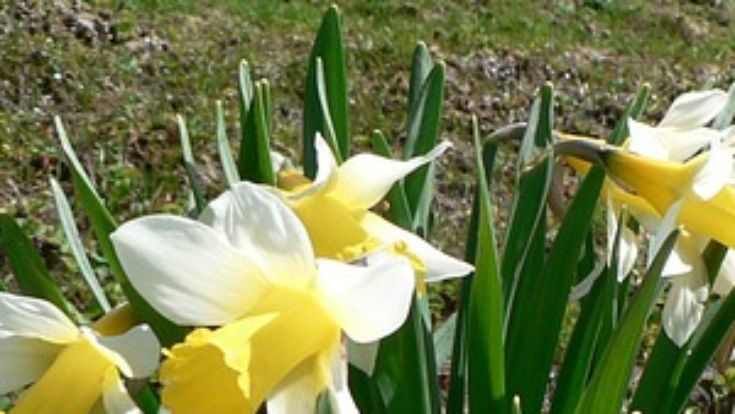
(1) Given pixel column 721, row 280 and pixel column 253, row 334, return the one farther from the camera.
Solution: pixel column 721, row 280
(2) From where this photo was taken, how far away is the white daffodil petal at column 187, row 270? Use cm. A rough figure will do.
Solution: 55
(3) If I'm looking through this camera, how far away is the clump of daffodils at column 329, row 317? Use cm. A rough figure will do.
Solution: 55
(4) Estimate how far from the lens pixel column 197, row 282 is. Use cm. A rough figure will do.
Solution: 55
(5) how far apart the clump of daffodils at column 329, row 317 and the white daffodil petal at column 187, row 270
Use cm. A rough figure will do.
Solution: 4
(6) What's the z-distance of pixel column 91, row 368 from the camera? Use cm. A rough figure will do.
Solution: 57
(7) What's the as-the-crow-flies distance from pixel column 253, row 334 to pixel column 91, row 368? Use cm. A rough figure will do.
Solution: 6
